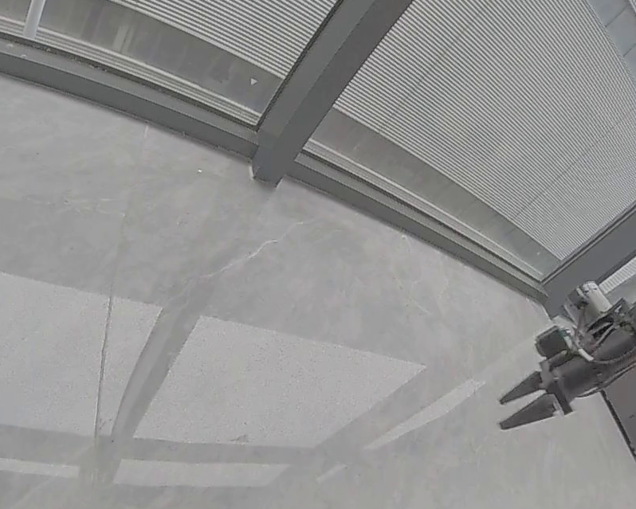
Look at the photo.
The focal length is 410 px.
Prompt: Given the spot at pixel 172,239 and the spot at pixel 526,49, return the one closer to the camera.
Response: spot at pixel 172,239

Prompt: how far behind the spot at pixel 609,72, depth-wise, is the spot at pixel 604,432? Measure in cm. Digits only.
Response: 20.7

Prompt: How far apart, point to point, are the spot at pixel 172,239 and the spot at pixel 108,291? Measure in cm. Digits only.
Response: 17.2

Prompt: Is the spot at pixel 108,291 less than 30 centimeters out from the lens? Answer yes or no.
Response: no

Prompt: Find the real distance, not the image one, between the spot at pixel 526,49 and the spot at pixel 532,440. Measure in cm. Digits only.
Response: 103.7

